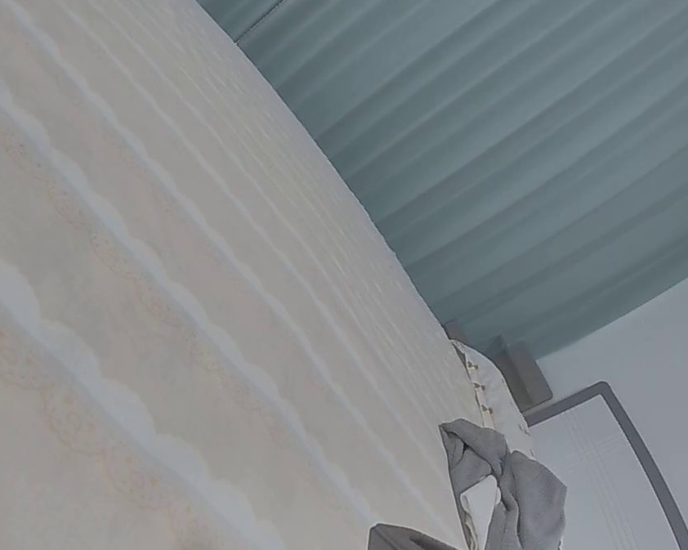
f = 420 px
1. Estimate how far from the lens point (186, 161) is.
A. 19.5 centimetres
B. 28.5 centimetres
B.
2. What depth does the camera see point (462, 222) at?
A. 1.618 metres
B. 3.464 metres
A.
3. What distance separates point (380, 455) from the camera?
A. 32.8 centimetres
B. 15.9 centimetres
A.
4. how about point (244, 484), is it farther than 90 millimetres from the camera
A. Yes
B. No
A.
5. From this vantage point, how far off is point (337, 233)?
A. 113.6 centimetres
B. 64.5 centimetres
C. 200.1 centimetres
B.
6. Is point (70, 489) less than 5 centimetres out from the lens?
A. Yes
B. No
B.
